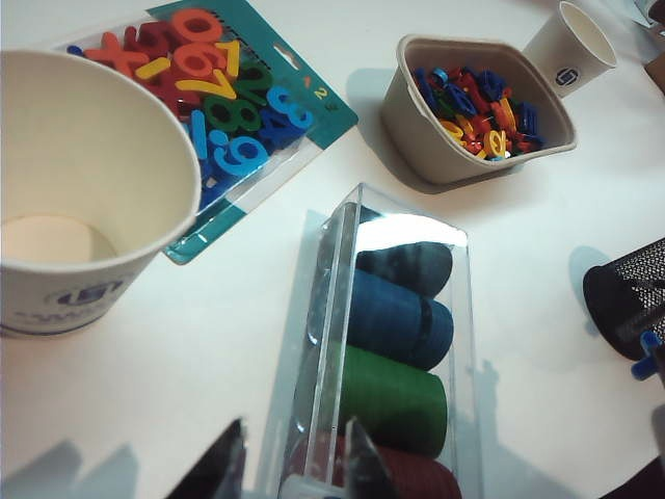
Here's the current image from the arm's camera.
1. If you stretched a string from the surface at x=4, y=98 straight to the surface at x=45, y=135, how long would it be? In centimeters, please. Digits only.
2.0
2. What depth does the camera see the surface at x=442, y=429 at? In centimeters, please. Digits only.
20.9
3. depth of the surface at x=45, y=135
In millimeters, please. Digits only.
157
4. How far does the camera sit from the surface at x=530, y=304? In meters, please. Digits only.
0.344
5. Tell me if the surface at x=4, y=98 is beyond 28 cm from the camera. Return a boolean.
False
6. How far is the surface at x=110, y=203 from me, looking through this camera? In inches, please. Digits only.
7.3
